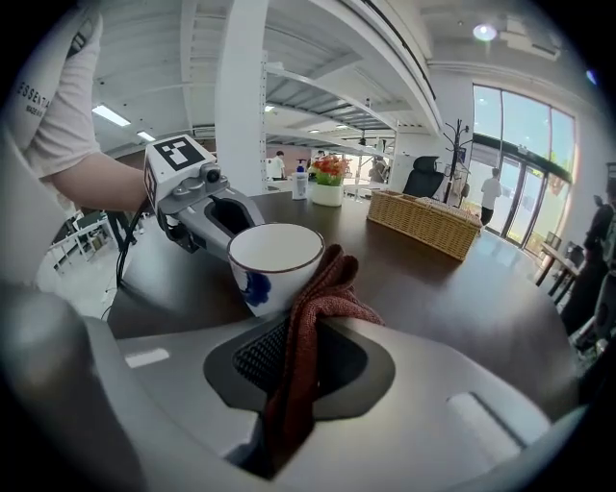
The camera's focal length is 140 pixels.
Operator: Need the closer of point (408, 321) and point (301, 354) to the camera. Return JSON.
Robot: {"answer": "point (301, 354)"}
Operator: how far apart the reddish-brown cloth near (313, 299) and point (280, 139)
(Unit: mm) A rough figure will do. Return JSON.
Robot: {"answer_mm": 1417}
Operator: Check if the reddish-brown cloth near (313, 299) is closer to camera than point (322, 117). Return JSON.
Robot: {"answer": true}
Operator: Work out how far point (280, 357) is from the camera's viewpoint. (Unit: mm) A rough figure will do. Return JSON.
Robot: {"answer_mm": 87}
